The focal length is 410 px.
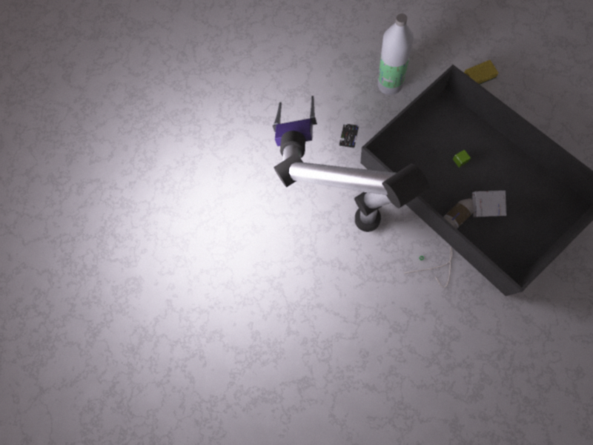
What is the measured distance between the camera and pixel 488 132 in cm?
135.6

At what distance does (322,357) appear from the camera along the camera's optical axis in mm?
1232

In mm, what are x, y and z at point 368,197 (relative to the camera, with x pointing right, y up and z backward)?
(183, 63, -1053)

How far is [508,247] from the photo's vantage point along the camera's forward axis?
1252 millimetres

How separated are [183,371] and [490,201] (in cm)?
105.4

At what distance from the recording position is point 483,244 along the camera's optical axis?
1.263m

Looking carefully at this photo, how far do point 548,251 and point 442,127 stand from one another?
19.60 inches

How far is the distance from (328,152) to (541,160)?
2.182ft

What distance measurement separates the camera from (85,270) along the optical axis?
1.395m

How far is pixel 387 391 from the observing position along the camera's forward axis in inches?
46.75

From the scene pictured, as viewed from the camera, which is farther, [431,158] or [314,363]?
[431,158]

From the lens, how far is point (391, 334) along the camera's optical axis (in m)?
1.227

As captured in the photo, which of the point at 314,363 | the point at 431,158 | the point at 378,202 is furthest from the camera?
the point at 431,158

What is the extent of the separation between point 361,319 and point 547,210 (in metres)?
0.659

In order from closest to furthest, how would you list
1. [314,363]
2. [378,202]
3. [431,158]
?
[378,202], [314,363], [431,158]

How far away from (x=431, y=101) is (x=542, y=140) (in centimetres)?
36.7

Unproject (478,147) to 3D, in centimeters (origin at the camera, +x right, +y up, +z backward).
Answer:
(59.1, 24.4, -134.7)

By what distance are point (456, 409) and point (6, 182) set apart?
1693 millimetres

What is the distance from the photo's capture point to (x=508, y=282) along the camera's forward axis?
112.5cm

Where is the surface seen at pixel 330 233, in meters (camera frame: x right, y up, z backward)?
(0.111, -0.034, -1.331)

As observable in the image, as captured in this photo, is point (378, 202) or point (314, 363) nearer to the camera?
point (378, 202)

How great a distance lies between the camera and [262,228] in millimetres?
1362
